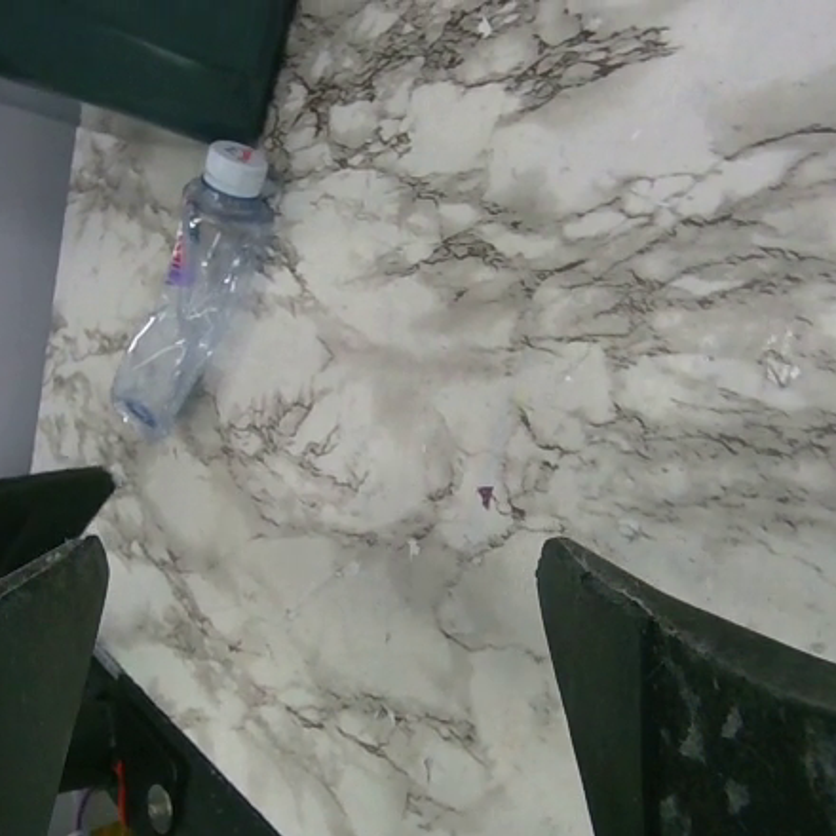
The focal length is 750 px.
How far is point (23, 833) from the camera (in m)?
0.112
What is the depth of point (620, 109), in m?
0.263
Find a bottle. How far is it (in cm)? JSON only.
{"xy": [221, 242], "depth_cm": 41.6}
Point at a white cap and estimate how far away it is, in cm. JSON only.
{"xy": [234, 171], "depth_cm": 38.6}
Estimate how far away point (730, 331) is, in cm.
23.2
